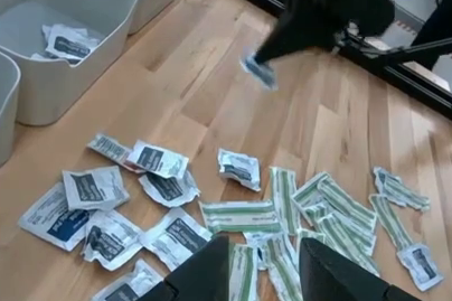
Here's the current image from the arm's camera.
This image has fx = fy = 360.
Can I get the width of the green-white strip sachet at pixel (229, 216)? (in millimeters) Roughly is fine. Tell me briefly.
Something like 33 mm.
